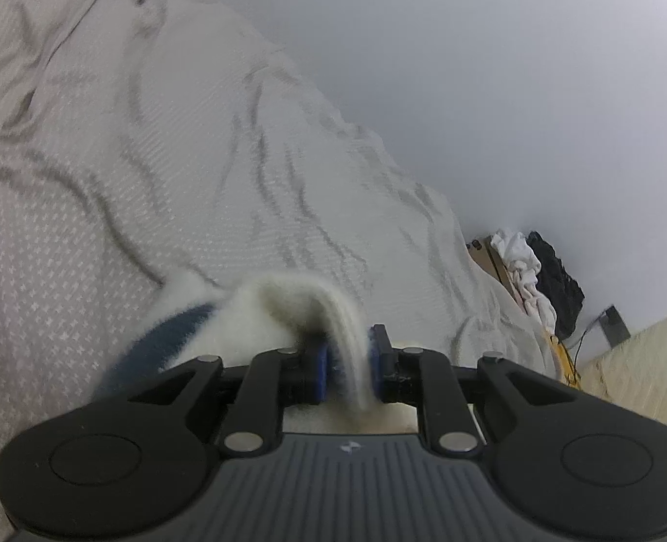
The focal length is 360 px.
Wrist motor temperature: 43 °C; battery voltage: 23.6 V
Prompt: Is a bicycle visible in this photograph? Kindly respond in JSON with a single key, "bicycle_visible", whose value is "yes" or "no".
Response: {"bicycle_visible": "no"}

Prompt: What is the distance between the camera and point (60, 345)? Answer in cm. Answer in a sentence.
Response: From the viewpoint of this photo, point (60, 345) is 11.7 cm away.

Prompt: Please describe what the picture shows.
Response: A black gripper is positioned at a fuzzy white and dark blue cloth on a wrinkled grey sheet, with a plain wall and a few piled items, including white and black fabric, in the background.

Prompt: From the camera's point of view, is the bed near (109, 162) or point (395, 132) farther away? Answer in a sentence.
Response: In this photo, of point (395, 132) and the bed near (109, 162), the more distant one is point (395, 132).

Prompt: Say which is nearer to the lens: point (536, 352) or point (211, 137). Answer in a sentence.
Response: In the comparison between point (536, 352) and point (211, 137), the closer to the camera is point (211, 137).

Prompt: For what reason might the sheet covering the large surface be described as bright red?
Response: The sheet is grey, not red.

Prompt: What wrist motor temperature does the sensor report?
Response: The reported wrist motor temperature is 43 °C.

